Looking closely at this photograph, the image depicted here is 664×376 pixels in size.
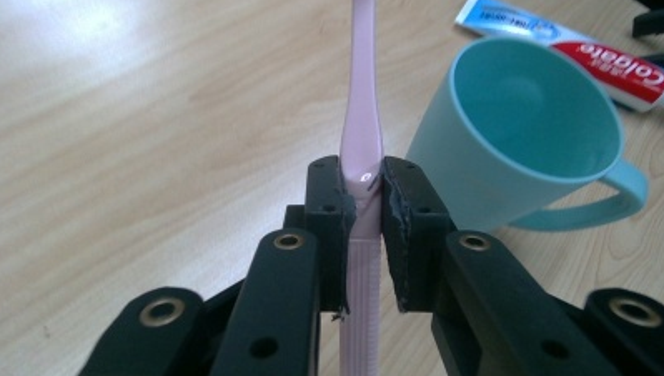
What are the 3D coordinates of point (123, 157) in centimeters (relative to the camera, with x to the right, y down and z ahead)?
(-13.1, -1.9, 22.9)

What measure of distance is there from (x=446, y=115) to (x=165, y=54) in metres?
0.216

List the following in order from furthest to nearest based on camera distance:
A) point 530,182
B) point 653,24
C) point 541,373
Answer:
point 653,24 → point 530,182 → point 541,373

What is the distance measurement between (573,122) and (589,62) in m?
0.169

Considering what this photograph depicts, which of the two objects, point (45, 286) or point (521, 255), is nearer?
point (45, 286)

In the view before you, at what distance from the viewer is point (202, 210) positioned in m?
0.222

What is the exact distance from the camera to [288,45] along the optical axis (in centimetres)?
29.4

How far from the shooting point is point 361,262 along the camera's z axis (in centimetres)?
10.0

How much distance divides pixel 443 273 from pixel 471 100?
0.548 feet

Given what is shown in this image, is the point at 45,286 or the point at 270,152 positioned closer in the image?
the point at 45,286

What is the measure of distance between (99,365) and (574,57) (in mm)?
388

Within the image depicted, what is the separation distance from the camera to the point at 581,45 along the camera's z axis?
0.313 metres

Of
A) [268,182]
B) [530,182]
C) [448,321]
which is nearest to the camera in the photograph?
[448,321]

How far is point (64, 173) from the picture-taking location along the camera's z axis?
0.218 metres

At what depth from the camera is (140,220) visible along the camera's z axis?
8.40 inches

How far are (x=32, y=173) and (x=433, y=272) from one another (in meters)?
0.242

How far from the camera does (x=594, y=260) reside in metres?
0.252

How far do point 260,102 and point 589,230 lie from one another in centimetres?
26.1

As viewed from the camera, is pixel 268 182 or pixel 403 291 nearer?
pixel 403 291

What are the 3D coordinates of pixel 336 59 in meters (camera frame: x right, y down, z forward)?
(0.004, -0.106, 0.297)

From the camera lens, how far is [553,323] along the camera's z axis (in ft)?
0.177

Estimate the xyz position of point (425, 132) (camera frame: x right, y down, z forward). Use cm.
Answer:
(4.9, -2.9, 19.0)

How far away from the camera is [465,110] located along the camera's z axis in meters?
0.222
